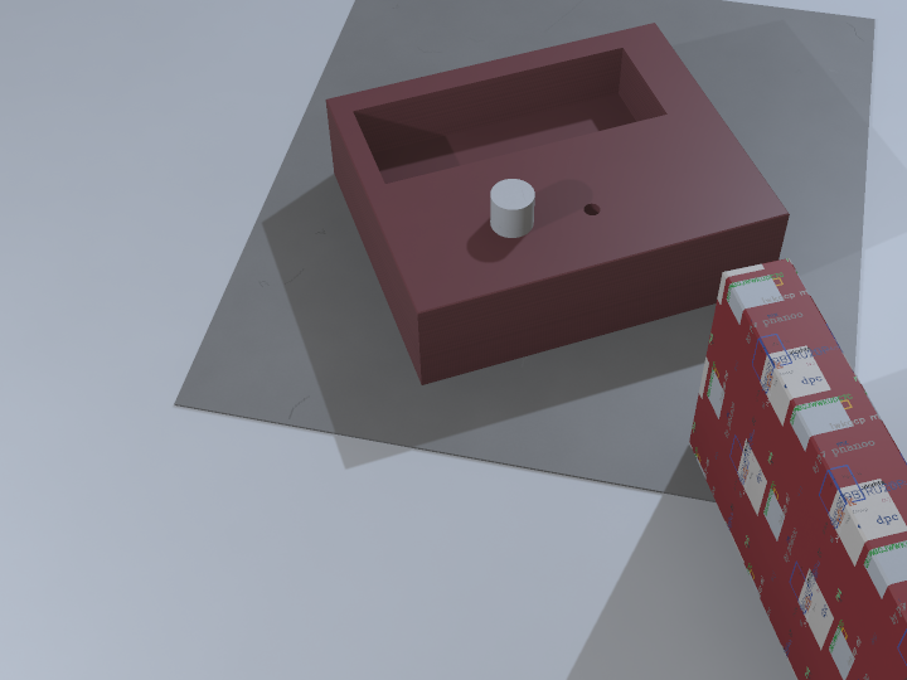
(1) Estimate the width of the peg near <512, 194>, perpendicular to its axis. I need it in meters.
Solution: 0.017 m
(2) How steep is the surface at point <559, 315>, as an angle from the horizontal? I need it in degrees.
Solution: 90 degrees
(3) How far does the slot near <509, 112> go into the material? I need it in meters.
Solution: 0.027 m
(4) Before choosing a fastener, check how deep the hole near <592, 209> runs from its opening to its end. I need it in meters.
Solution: 0.004 m
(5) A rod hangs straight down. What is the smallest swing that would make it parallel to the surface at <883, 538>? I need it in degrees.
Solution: 90 degrees
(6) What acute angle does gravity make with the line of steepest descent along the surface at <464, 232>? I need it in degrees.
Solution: 90 degrees
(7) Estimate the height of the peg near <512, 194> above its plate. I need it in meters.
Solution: 0.016 m
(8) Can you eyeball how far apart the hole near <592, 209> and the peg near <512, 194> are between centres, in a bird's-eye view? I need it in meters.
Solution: 0.033 m
